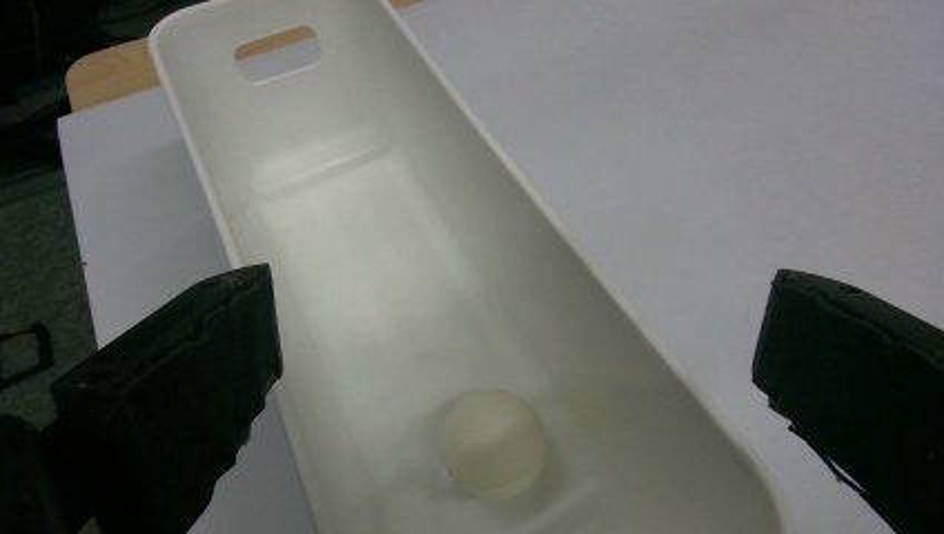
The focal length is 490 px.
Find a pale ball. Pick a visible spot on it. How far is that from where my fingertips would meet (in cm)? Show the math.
Where the fingertips would meet: at (513, 299), depth ≈ 11.4 cm
Pale ball: at (490, 441), depth ≈ 19.8 cm
Ahead = object depth - fingertip depth = 19.8 - 11.4 = 8.4 cm
Right of the fingertips ≈ -0.2 cm
Down from the fingertips ≈ 6.4 cm
Total distance = sqrt(ahead^2 + right^2 + down^2) = sqrt(8.4^2 + (-0.2)^2 + 6.4^2) = 10.6 cm
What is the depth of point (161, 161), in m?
0.29
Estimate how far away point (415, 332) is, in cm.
23.4
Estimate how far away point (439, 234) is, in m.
0.26
